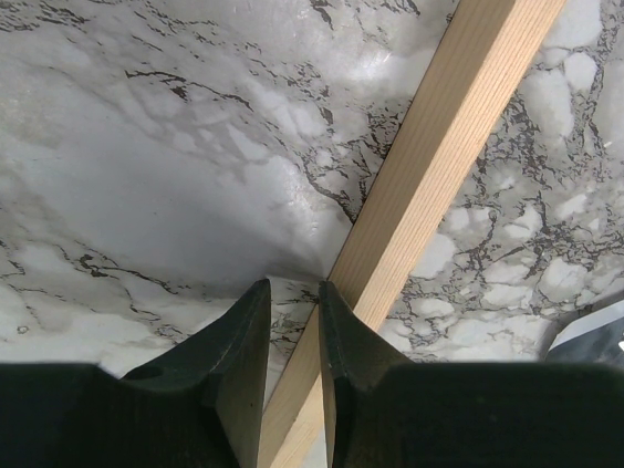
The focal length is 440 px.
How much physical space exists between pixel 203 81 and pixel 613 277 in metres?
0.232

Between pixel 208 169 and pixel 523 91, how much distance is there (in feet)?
0.344

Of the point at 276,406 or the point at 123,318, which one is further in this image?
the point at 276,406

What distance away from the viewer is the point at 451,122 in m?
0.117

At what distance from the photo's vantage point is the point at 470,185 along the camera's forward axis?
0.516ft

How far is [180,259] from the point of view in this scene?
134 millimetres

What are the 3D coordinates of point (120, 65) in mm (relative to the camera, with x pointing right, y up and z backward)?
(-44, 39, -99)

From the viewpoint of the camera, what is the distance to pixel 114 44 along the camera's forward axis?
0.097 m

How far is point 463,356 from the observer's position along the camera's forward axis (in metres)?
0.223

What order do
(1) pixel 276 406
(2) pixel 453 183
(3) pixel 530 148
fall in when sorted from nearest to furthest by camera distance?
1. (2) pixel 453 183
2. (3) pixel 530 148
3. (1) pixel 276 406

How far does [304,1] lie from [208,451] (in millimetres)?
99

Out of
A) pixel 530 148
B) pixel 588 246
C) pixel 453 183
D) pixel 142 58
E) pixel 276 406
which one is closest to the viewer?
pixel 142 58

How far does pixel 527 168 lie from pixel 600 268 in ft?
0.321

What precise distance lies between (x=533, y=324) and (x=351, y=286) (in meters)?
0.137

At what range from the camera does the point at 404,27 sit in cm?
11.6

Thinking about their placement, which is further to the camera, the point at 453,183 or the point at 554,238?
the point at 554,238

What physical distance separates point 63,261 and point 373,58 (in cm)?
10.3

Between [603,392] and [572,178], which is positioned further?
[572,178]

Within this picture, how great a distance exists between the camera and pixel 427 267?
6.85 inches

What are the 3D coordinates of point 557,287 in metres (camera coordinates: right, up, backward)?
(0.123, -0.027, -0.216)

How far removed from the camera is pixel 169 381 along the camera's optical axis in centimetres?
6.7

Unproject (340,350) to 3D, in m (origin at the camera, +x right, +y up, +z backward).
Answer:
(0.006, -0.023, -0.087)

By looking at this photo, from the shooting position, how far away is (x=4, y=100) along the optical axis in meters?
0.096
